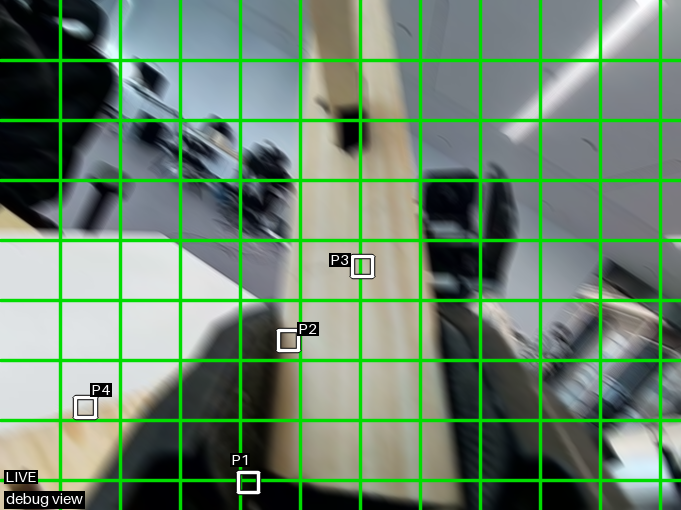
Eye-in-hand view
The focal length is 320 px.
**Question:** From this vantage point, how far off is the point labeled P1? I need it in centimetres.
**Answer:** 6.7 centimeters

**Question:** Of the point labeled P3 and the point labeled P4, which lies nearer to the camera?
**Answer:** the point labeled P3

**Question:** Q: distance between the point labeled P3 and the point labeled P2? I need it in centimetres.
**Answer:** 2.7 centimeters

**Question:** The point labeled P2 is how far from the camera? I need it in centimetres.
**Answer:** 8.0 centimeters

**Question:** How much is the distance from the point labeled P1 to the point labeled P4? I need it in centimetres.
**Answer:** 30.2 centimeters

